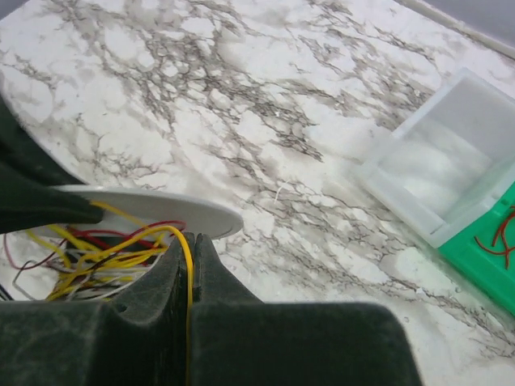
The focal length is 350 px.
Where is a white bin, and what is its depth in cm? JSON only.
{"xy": [441, 170], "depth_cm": 44.8}
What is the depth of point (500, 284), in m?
0.357
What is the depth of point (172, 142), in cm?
47.5
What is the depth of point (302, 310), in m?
0.033
